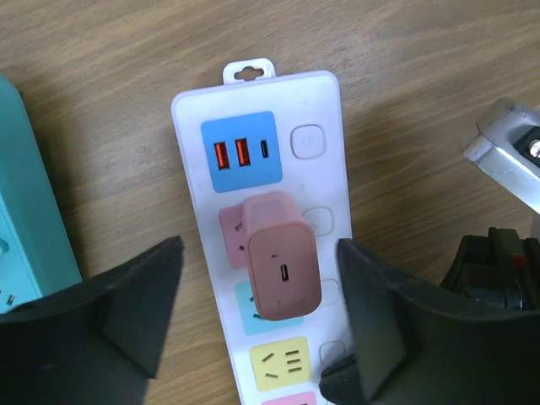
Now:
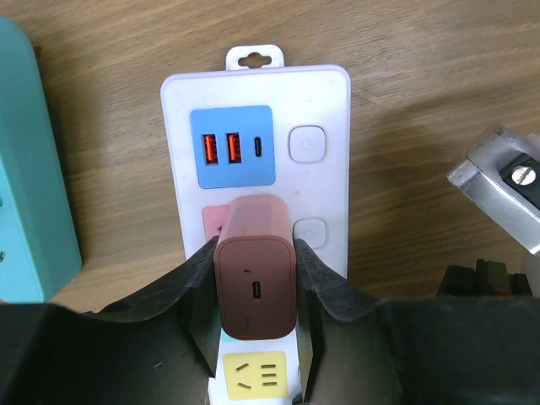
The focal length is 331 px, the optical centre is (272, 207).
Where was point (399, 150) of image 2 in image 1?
[371, 146]
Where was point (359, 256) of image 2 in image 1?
hidden
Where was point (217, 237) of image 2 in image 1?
moved
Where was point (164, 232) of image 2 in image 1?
hidden
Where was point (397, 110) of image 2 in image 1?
[365, 111]
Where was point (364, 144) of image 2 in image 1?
hidden
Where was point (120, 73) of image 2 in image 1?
[104, 108]
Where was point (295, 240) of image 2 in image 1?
moved
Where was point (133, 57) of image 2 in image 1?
[116, 92]
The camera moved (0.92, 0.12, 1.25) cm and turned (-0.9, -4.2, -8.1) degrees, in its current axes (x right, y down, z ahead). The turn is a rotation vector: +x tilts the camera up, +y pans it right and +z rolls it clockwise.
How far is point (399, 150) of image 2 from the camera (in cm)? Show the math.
Same point in image 1: (371, 146)
Lens distortion: small
With the camera's turn undone = (371, 146) rotated by (0.9, 4.2, 8.1) degrees = (407, 156)
Disparity in x = 407 - 399 = 8 px, too small to triangulate
Estimated depth ≈ 17.5 cm
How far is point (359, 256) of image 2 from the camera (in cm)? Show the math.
Same point in image 1: hidden, so can't triangulate
Estimated depth ≈ 19.4 cm
